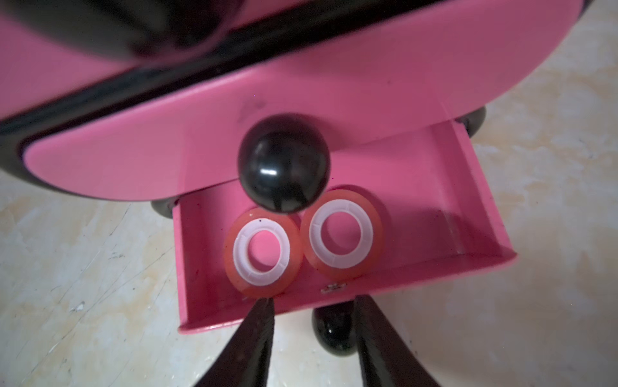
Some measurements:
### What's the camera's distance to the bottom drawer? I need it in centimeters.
~13 centimeters

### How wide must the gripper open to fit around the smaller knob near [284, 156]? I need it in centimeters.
~3 centimeters

